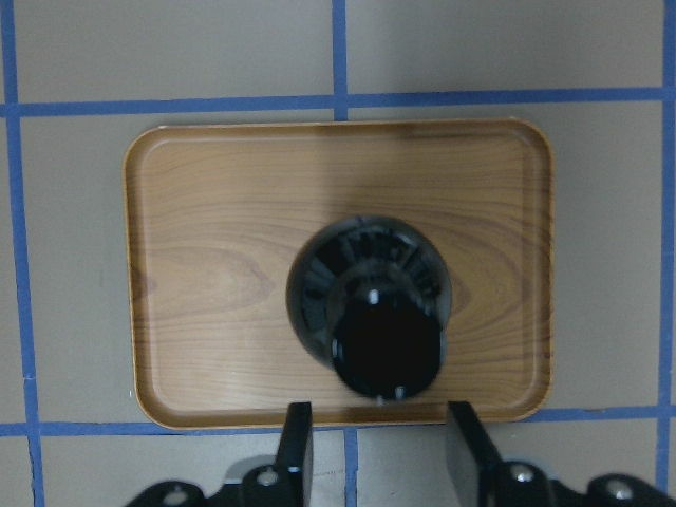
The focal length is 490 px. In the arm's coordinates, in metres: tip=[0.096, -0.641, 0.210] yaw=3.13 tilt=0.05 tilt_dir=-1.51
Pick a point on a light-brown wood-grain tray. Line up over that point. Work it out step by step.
Light-brown wood-grain tray: pixel (226, 201)
Spot straight below the gripper: (358, 315)
Offset right in the picture ≈ -0.098 m
Offset up in the picture ≈ 0.086 m
Picture right, in the arm's axes = (cos(yaw), sin(yaw)) = (cos(3.13), sin(3.13)) = (-1.000, 0.012)
Picture up, in the arm's axes = (-sin(yaw), cos(yaw)) = (-0.012, -1.000)
Move = offset right * picture right + offset up * picture up = -0.098 * (-1.000, 0.012) + 0.086 * (-0.012, -1.000) = (0.097, -0.087) m
Target = tip + move = (0.096, -0.641) + (0.097, -0.087) = (0.193, -0.728) m
Length of the move = sqrt(0.097^2 + (-0.087)^2) = 0.130 m
Lined up already (within 0.02 m)? 0.130 >= 0.02, so no
